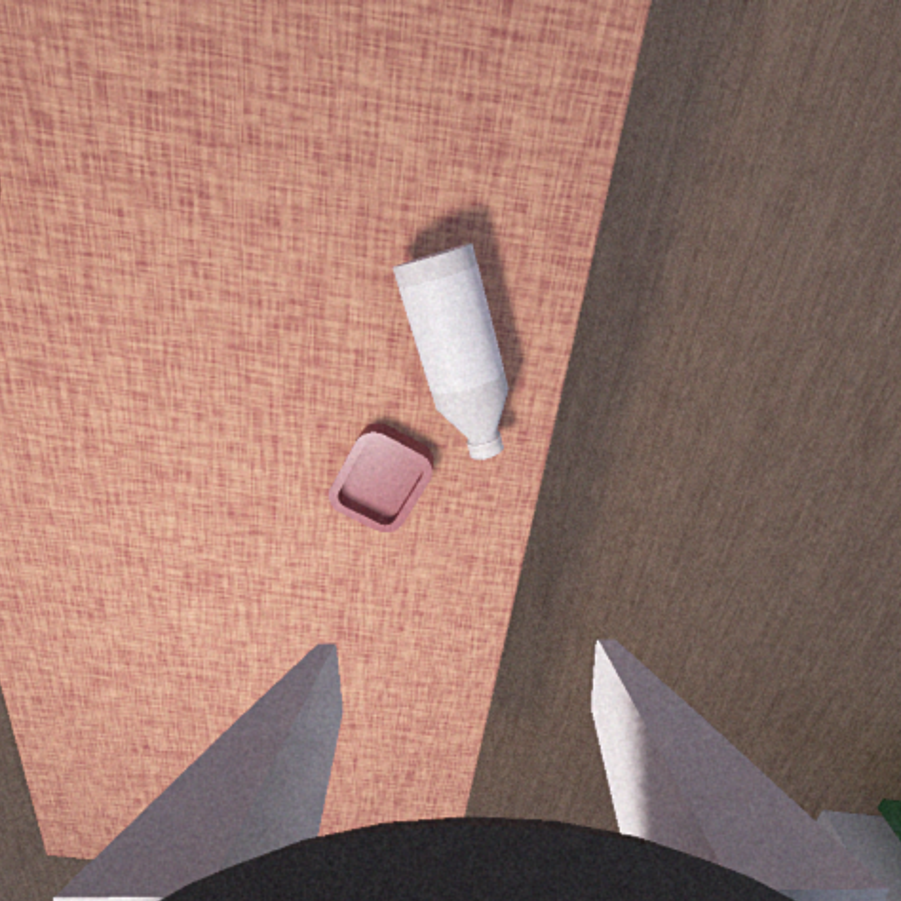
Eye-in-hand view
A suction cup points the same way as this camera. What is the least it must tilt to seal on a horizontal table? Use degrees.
23
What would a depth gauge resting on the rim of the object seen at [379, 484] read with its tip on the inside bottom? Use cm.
1.7
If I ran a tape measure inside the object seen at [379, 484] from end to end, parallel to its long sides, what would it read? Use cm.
7.4
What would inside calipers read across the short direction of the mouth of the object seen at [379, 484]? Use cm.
5.8
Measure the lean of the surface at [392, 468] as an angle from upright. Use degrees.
90
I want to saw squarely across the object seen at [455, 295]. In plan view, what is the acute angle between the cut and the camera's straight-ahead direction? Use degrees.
74
